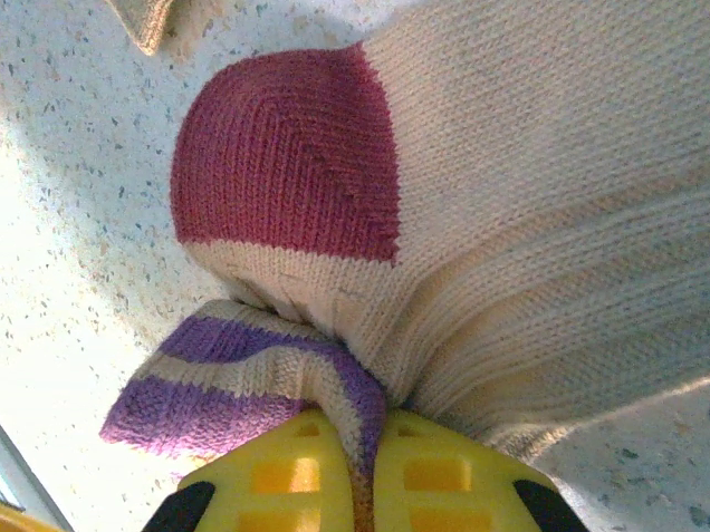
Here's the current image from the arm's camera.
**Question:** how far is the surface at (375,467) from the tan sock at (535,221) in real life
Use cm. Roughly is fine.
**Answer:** around 5 cm

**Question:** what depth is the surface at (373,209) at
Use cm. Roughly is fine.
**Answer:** around 8 cm

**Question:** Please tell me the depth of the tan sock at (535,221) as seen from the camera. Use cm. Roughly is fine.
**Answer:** around 7 cm

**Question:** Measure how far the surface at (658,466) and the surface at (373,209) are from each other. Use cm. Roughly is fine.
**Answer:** around 7 cm

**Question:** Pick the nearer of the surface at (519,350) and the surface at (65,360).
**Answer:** the surface at (519,350)

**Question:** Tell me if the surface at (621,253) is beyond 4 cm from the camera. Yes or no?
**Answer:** yes

